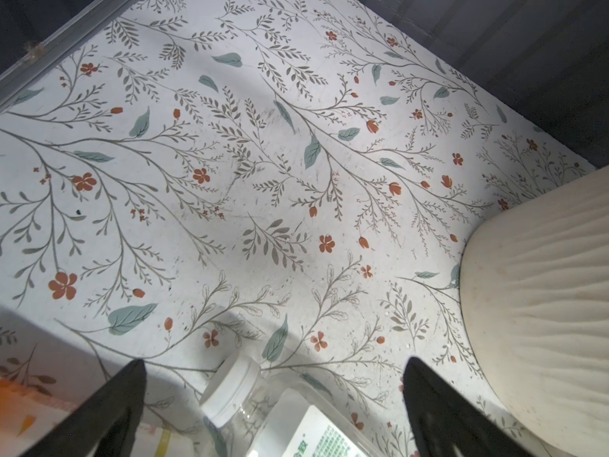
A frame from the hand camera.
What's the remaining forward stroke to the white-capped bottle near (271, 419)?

0.038 m

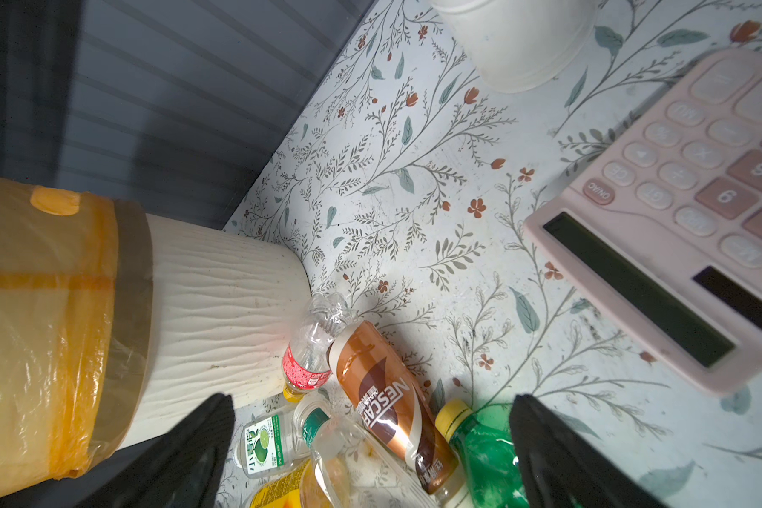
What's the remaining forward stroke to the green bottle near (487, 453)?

0.059 m

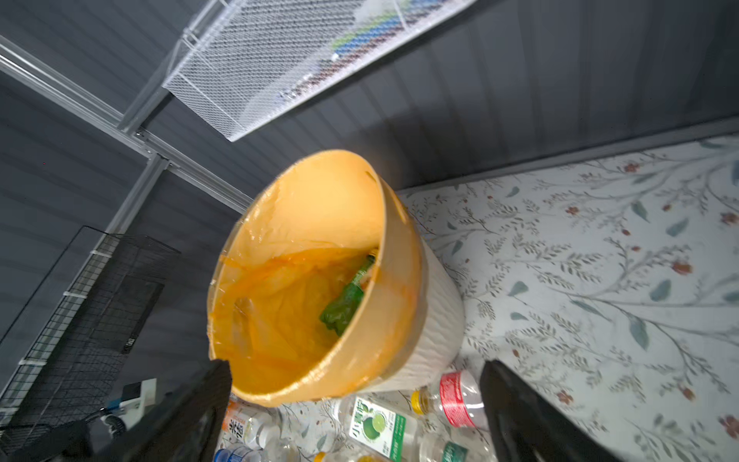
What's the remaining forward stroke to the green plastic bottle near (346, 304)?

0.287 m

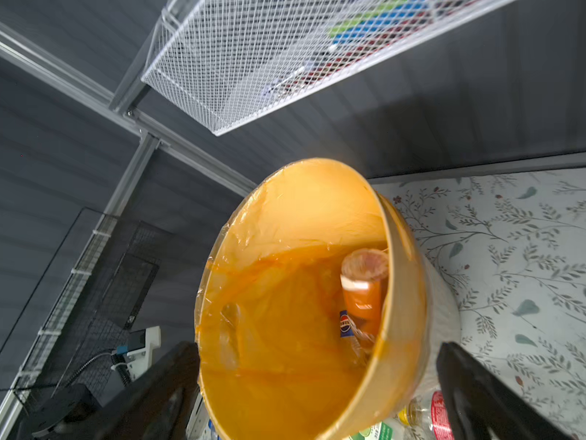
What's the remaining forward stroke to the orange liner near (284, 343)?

0.186 m

